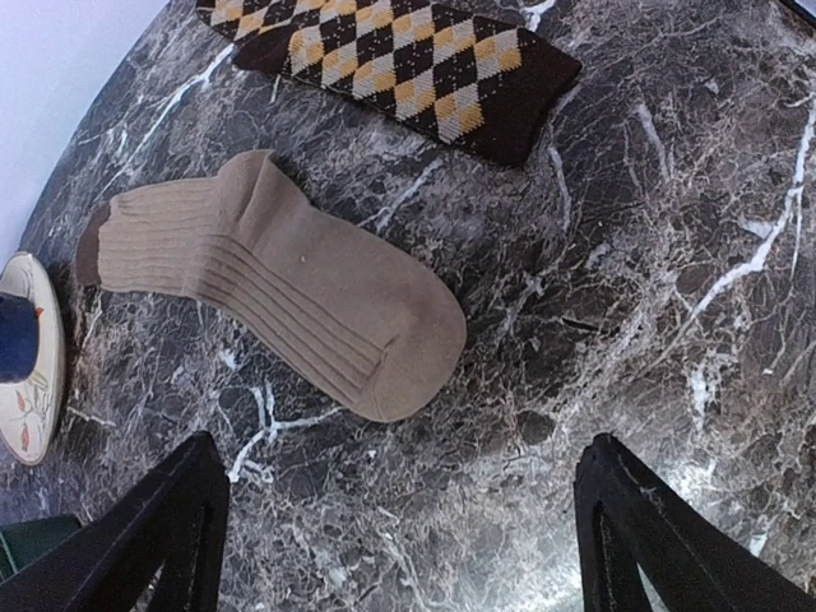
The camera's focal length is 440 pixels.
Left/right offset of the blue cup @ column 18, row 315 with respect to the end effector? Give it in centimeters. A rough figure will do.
Something like 34 centimeters to the left.
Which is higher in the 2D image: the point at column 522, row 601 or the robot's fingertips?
In the 2D image, the robot's fingertips appear higher than the point at column 522, row 601.
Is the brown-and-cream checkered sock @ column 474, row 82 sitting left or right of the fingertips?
For the brown-and-cream checkered sock @ column 474, row 82, it's right.
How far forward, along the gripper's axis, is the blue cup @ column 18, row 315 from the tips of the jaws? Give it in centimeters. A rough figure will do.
18 centimeters from the fingertips.
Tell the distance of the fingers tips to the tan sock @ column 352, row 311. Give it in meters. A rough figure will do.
0.14 meters in a straight line.
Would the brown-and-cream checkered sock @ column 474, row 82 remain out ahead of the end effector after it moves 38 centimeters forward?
no
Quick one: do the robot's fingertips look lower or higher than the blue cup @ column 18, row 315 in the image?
The robot's fingertips are lower in the image.
